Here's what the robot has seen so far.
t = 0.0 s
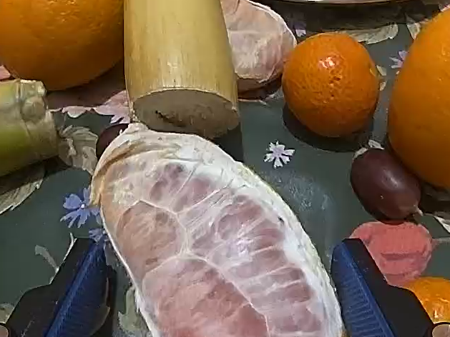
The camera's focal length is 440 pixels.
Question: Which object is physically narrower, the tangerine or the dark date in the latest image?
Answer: the dark date

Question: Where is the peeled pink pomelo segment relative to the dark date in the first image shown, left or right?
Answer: left

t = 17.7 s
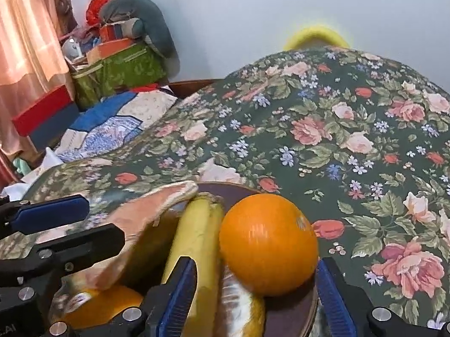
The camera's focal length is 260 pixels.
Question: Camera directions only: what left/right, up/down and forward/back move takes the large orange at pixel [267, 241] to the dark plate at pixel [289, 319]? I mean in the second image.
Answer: 1.4 centimeters to the right, 5.1 centimeters down, 0.9 centimeters forward

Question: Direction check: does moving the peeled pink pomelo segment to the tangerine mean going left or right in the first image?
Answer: right

